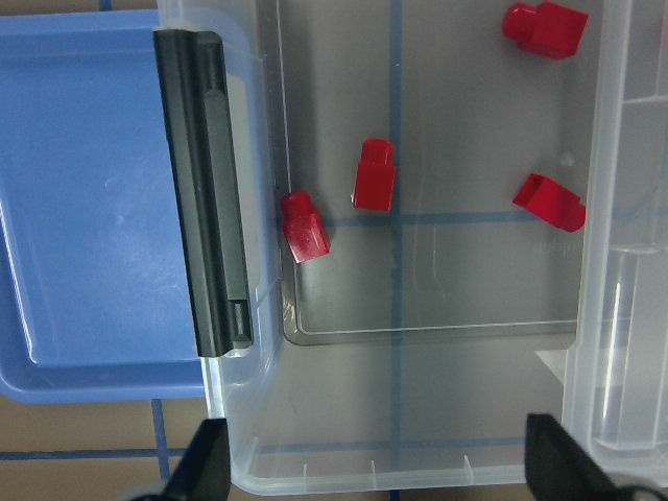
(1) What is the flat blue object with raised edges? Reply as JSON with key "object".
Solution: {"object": "tray"}
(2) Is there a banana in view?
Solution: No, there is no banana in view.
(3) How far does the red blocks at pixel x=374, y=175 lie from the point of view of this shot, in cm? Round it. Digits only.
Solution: 39
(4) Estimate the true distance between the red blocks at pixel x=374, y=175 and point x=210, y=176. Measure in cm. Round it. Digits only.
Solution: 16
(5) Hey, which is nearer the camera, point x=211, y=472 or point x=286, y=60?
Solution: point x=211, y=472
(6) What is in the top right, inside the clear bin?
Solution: It is a red toy block.
